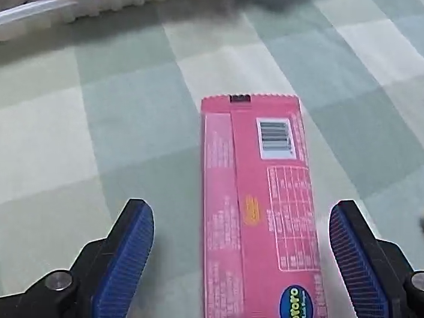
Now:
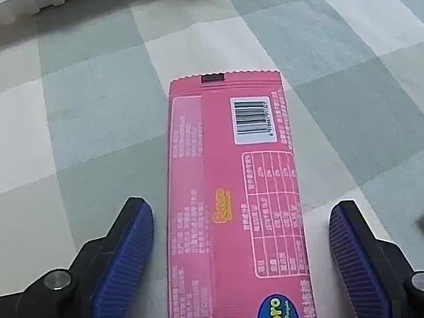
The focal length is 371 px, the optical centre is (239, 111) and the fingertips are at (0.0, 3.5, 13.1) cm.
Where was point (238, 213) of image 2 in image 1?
[264, 217]
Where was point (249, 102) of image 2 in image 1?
[273, 122]
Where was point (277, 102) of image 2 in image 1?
[296, 124]
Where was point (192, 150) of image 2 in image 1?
[224, 162]
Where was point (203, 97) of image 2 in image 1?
[232, 115]
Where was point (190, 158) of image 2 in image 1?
[222, 168]
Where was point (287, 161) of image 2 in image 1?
[304, 175]
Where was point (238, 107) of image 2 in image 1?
[263, 126]
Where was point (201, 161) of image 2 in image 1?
[232, 171]
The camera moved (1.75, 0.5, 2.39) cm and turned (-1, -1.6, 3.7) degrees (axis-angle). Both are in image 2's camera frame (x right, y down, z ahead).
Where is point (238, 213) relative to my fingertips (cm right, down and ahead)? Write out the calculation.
Same point in image 1: (264, 217)
Lens distortion: small
Corrected for the turn = (264, 217) rotated by (1, 1.6, -3.7) degrees = (281, 208)
Shift in x = 281 - 238 = 43 px
Pixels from centre = 281 - 239 = 42 px
Depth = (focal length * move right - pixels from centre * move ahead) / shift = (371 * 1.75 - 42 * 2.39) / 43 = (649.25 - 100.38) / 43 = 548.87 / 43 = 12.8 cm
Right of the camera = (x - centre x) * depth / focal length = (238 - 239) * 12.8 / 371 = 0.0 cm
Down from the camera = (y - centre y) * depth / focal length = (213 - 111) * 12.8 / 371 = 3.5 cm
Offset = (right, down, depth) - fingertips = (0.0, 3.5, 12.8) - (0.0, 3.5, 13.1) = (0.0, 0.0, -0.3) cm
Between the fingers? yes
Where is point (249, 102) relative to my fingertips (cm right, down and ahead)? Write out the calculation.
Same point in image 1: (273, 122)
Lens distortion: small
Corrected for the turn = (273, 122) rotated by (1, 1.6, -3.7) degrees = (284, 113)
Shift in x = 284 - 249 = 35 px
Pixels from centre = 284 - 239 = 45 px
Depth = (focal length * move right - pixels from centre * move ahead) / shift = (371 * 1.75 - 45 * 2.39) / 35 = (649.25 - 107.55) / 35 = 541.7 / 35 = 15.5 cm
Right of the camera = (x - centre x) * depth / focal length = (249 - 239) * 15.5 / 371 = 0.4 cm
Down from the camera = (y - centre y) * depth / focal length = (102 - 111) * 15.5 / 371 = -0.4 cm
Offset = (right, down, depth) - fingertips = (0.4, -0.4, 15.5) - (0.0, 3.5, 13.1) = (0.4, -3.9, 2.4) cm
Between the fingers? no
